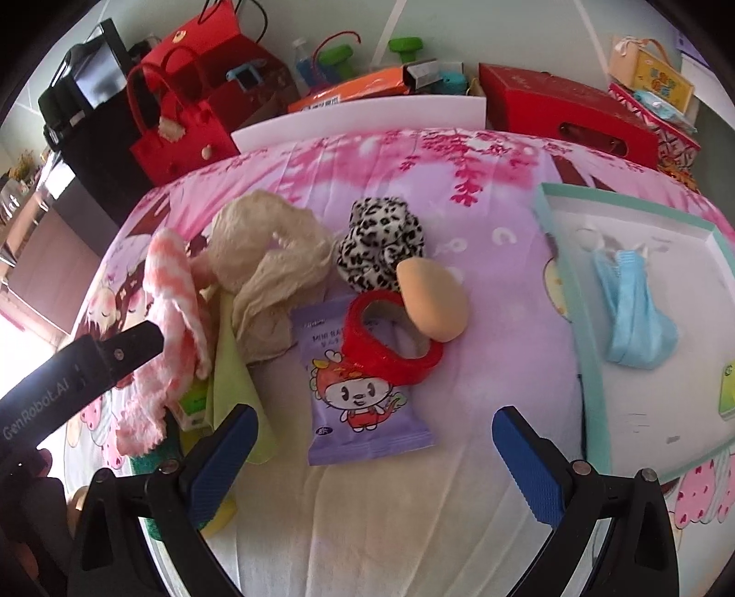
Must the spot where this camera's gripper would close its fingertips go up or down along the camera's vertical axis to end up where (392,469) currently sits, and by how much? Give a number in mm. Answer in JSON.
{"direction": "down", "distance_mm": 43}

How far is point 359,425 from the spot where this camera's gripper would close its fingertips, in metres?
0.017

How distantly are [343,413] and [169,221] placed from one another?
384 millimetres

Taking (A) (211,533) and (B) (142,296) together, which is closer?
(A) (211,533)

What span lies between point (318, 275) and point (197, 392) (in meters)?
0.103

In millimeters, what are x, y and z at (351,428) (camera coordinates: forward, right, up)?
(135, -10, -52)

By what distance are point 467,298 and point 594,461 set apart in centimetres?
13.3

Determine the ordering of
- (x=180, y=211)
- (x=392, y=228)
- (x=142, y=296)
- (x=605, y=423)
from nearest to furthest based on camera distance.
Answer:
(x=605, y=423), (x=392, y=228), (x=142, y=296), (x=180, y=211)

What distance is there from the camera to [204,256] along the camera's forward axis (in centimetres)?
15.9

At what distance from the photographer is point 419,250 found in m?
0.185

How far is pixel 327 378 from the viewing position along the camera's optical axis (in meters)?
0.148

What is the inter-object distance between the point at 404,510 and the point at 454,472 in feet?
0.113

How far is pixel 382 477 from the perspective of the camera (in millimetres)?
139

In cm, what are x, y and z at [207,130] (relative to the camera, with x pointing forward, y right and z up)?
(35.5, -29.8, 35.0)

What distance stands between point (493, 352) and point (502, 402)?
31 mm

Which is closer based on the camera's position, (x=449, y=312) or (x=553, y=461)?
(x=553, y=461)

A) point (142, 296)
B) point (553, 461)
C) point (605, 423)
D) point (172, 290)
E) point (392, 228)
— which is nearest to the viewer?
point (553, 461)

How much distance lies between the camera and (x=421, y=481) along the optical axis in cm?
13.5

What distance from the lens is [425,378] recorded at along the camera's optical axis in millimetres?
161

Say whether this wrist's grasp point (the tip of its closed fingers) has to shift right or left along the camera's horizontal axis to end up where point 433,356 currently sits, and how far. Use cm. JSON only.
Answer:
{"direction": "right", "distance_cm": 3.1}

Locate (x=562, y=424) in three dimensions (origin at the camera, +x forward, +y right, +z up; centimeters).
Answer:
(13.1, 11.1, -5.9)

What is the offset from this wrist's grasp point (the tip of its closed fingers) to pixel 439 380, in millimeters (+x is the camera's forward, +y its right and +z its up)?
(30, 38, 4)

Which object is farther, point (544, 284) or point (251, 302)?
point (544, 284)

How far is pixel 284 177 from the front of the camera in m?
0.293

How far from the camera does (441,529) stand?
0.119 m

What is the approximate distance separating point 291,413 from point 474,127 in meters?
0.411

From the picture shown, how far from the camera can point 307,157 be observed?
12.06 inches
